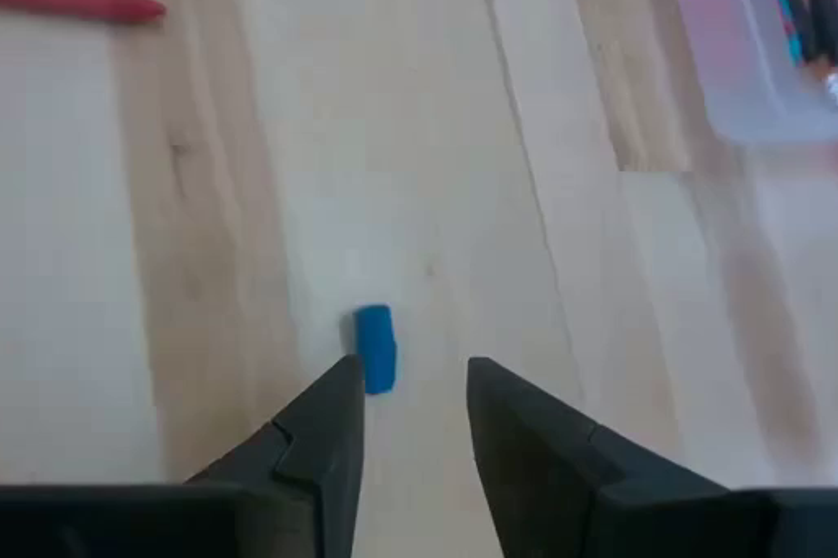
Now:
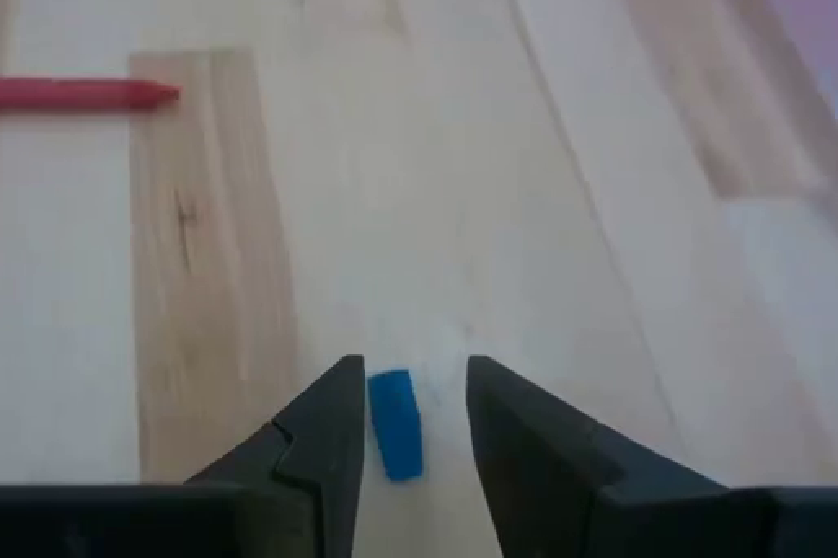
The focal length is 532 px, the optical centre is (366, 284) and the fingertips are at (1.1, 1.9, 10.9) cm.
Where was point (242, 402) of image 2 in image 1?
[242, 328]
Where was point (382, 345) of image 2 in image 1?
[361, 279]
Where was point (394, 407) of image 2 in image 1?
[376, 336]
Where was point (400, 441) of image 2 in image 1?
[379, 364]
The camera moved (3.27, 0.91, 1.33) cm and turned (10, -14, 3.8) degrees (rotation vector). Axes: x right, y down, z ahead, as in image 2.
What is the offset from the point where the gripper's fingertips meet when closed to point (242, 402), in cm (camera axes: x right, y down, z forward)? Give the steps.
Match in image 1: (242, 328)
Lens distortion: small
With the camera's turn undone = (242, 328) rotated by (-10, 14, -3.8) degrees = (379, 426)
Disparity in x = 379 - 242 = 137 px
Pixels from centre = 379 - 366 = 13 px
Depth = (focal length · move right - pixels from centre · move ahead) / disparity = (532 · 3.27 - 13 · 1.33) / 137 = (1739.64 - 17.29) / 137 = 1722.35 / 137 = 12.6 cm
Right of the camera = (x - centre x) · depth / focal length = (242 - 366) · 12.6 / 532 = -2.9 cm
Down from the camera = (y - centre y) · depth / focal length = (402 - 284) · 12.6 / 532 = 2.8 cm
Offset = (right, down, depth) - fingertips = (-2.9, 2.8, 12.6) - (1.1, 1.9, 10.9) = (-4.0, 0.9, 1.7) cm
Would the fingertips close on that exact spot? maybe
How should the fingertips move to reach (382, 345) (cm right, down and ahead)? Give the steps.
Match in image 1: (361, 279)
Lens distortion: small
With the camera's turn undone = (361, 279) rotated by (-10, 14, -3.8) degrees = (497, 370)
Disparity in x = 497 - 382 = 115 px
Pixels from centre = 497 - 366 = 131 px
Depth = (focal length · move right - pixels from centre · move ahead) / disparity = (532 · 3.27 - 131 · 1.33) / 115 = (1739.64 - 174.23) / 115 = 1565.41 / 115 = 13.6 cm
Right of the camera = (x - centre x) · depth / focal length = (382 - 366) · 13.6 / 532 = 0.4 cm
Down from the camera = (y - centre y) · depth / focal length = (345 - 284) · 13.6 / 532 = 1.6 cm
Offset = (right, down, depth) - fingertips = (0.4, 1.6, 13.6) - (1.1, 1.9, 10.9) = (-0.7, -0.3, 2.7) cm
Would the fingertips close on that exact spot? no
